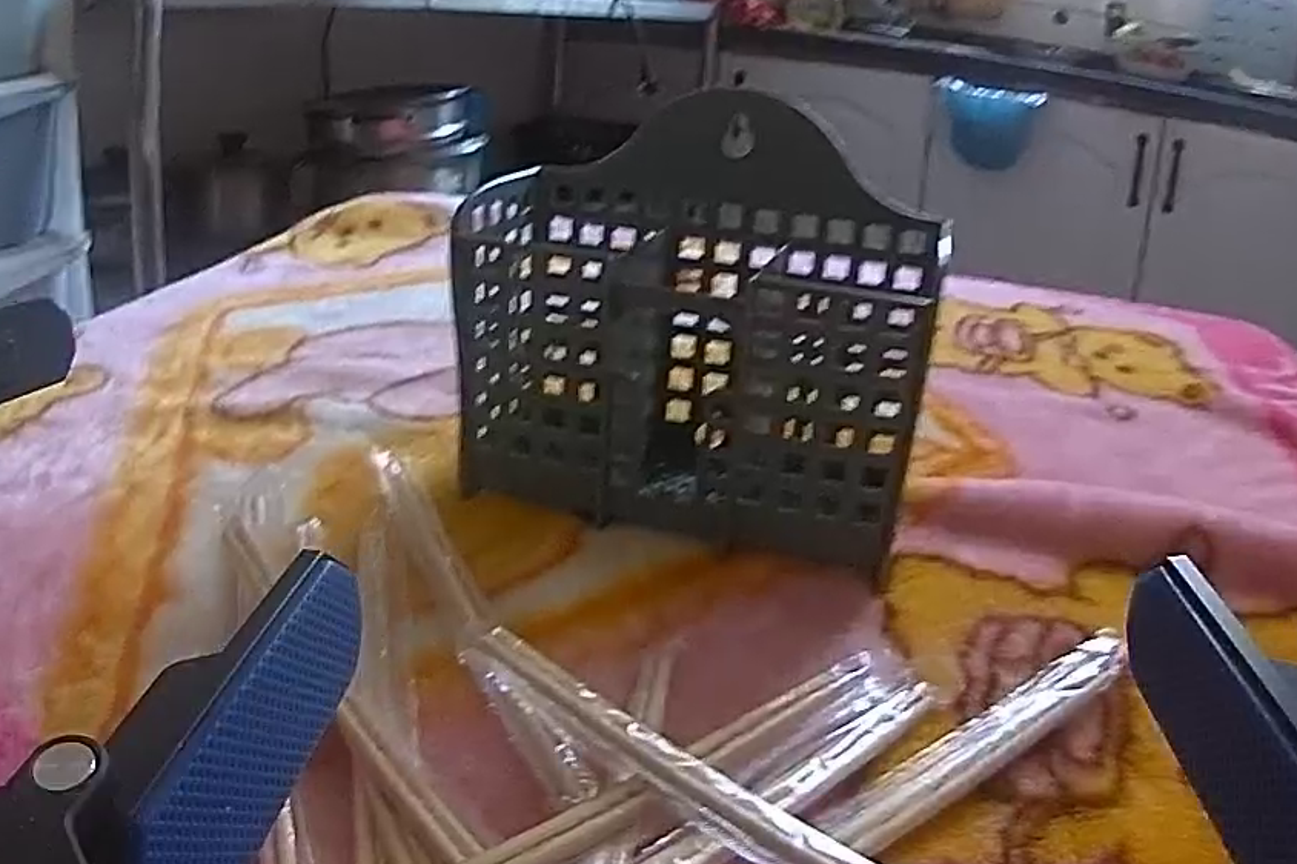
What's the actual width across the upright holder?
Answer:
17.3 centimetres
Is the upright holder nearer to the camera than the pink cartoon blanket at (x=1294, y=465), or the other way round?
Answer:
The upright holder
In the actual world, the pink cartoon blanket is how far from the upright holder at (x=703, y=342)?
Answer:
34.4 centimetres
